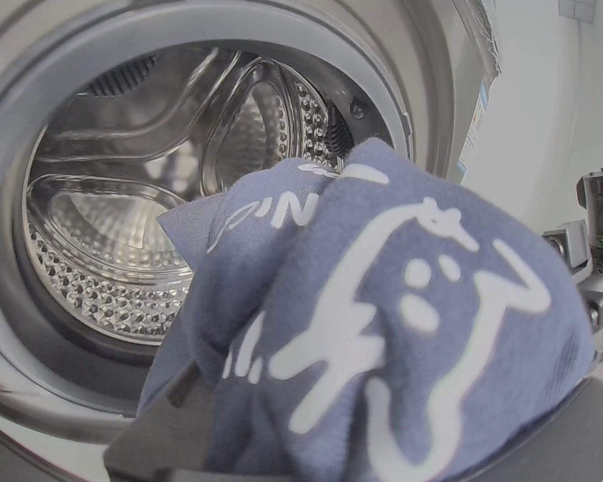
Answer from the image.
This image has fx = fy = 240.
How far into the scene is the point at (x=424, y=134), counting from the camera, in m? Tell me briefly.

The camera is 0.187 m from the point at (x=424, y=134).

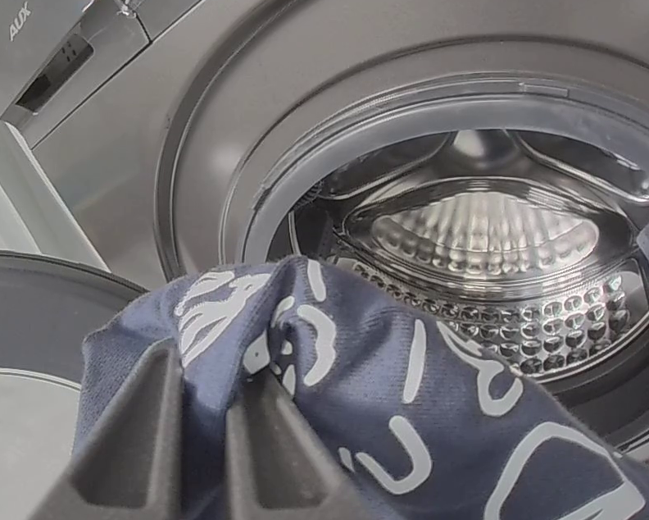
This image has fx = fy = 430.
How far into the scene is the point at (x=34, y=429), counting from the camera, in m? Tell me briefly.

The camera is 0.275 m from the point at (x=34, y=429).

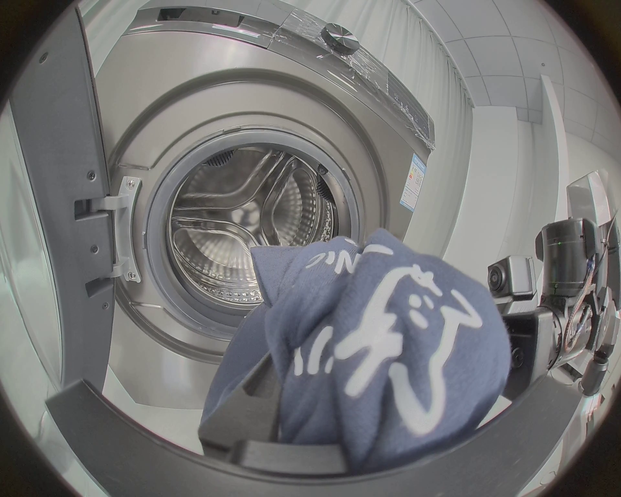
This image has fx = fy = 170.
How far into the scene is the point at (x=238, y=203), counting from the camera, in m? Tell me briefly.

The camera is 0.447 m from the point at (x=238, y=203).

